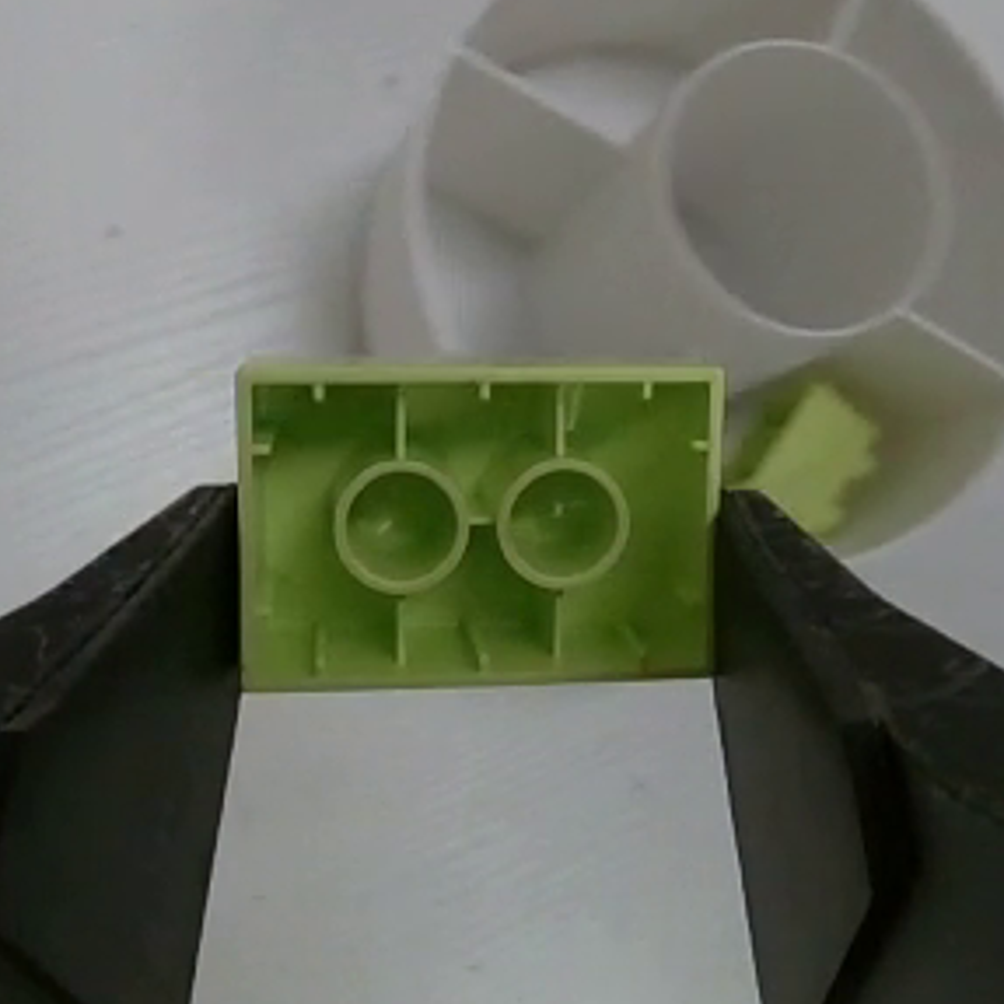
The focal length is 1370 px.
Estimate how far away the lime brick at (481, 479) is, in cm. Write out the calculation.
True size ≈ 3.2 cm
Endpoints: (481, 369), (481, 683)
Size in pixels = 683 - 369 = 314 px
Distance from the camera = focal length * true size / size in pixels = 1370 * 3.2 / 314 = 14.0 cm
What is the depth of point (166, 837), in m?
0.11
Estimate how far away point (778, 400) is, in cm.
32.3
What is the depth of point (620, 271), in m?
0.28
